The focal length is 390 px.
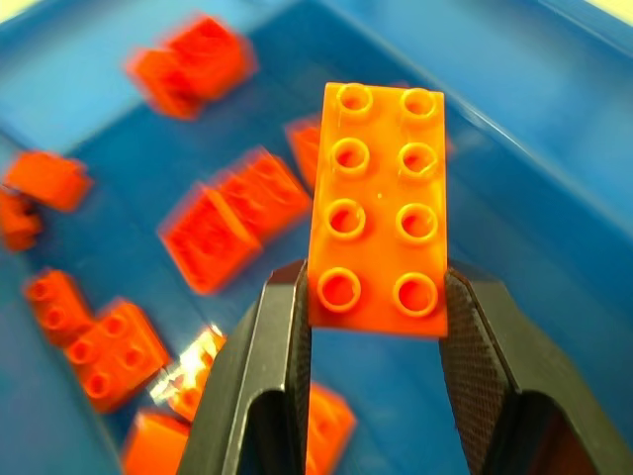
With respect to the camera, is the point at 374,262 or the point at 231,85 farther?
the point at 231,85

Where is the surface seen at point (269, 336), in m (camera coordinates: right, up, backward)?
(-0.007, -0.017, -0.066)

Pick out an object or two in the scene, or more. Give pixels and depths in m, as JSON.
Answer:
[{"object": "long orange eight-stud brick", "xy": [379, 202], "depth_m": 0.090}]

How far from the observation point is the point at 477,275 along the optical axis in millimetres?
76

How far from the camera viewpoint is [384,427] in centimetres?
13.1

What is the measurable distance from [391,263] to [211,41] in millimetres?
164

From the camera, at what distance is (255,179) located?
168 millimetres

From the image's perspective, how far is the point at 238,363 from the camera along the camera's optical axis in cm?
6.3

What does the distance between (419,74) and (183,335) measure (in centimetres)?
15.9

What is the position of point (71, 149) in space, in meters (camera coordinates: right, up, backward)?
(-0.123, 0.045, -0.198)

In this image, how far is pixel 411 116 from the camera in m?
0.09

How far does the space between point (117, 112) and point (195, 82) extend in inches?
1.99

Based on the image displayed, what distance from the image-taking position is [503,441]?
0.06 meters

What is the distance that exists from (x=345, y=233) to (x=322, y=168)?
1.7cm

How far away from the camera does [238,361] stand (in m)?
0.06

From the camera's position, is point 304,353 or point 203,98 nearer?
point 304,353

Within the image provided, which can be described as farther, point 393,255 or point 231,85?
point 231,85

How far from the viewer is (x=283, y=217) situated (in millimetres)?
163
